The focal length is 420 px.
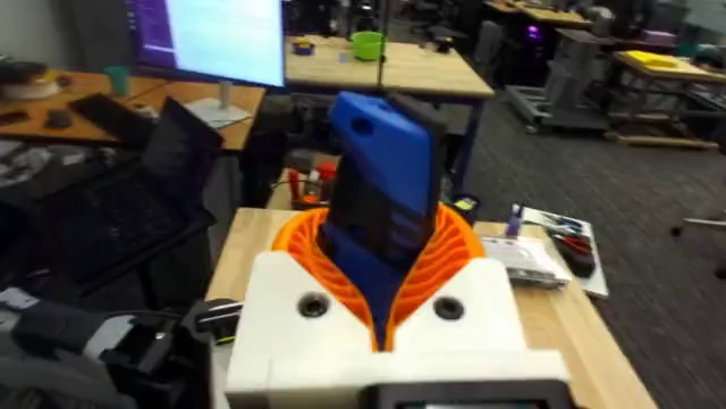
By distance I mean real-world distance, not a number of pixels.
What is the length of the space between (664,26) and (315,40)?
12.576ft

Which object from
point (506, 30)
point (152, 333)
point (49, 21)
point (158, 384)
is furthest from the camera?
point (506, 30)

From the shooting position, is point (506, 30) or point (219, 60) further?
point (506, 30)

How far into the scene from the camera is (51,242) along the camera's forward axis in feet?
3.013

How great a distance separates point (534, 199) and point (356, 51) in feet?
5.881

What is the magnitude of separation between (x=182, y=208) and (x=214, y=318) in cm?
69.6

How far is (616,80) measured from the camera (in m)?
4.950

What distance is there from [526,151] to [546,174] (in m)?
0.463

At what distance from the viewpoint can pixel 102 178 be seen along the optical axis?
1.115m

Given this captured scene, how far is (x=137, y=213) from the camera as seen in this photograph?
1000mm

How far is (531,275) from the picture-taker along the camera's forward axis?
2.922 feet

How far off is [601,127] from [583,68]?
674 millimetres

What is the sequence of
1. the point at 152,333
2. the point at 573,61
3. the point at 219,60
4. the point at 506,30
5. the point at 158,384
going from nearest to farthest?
the point at 158,384 → the point at 152,333 → the point at 219,60 → the point at 573,61 → the point at 506,30

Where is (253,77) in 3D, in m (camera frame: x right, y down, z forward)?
(-0.463, -0.492, 1.687)

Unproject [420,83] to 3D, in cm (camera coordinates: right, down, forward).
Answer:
(34.3, -75.0, 269.9)

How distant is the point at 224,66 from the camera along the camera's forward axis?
5.586 ft

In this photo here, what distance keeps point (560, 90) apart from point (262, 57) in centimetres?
406.9

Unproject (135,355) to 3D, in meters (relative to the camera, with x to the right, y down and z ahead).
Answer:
(-0.258, 0.174, 0.461)

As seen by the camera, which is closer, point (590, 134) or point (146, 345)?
point (146, 345)

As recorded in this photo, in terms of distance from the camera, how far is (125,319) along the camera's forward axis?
0.483m

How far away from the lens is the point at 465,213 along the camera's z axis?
969mm

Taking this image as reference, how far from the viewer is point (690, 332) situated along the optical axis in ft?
7.203

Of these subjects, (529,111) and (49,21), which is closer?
(49,21)
